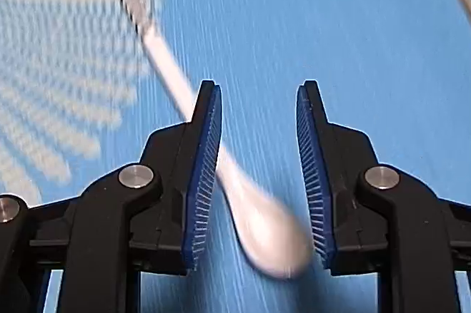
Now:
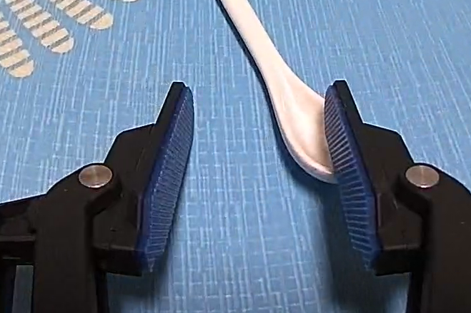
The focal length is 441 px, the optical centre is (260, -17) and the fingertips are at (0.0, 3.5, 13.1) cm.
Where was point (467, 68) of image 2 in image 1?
[418, 155]
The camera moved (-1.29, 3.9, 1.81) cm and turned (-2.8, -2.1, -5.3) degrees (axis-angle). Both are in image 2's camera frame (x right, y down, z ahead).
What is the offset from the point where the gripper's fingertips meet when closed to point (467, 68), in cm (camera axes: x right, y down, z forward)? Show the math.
Same point in image 1: (418, 155)
Lens distortion: too large to triangulate
Depth ≈ 15.9 cm
Right of the camera ≈ 8.2 cm
Down from the camera ≈ 3.4 cm
Offset = (right, down, depth) − fingertips = (8.2, 3.4, 15.9) − (0.0, 3.5, 13.1) = (8.2, -0.1, 2.8) cm
If I closed now, would that point be between the fingertips? no
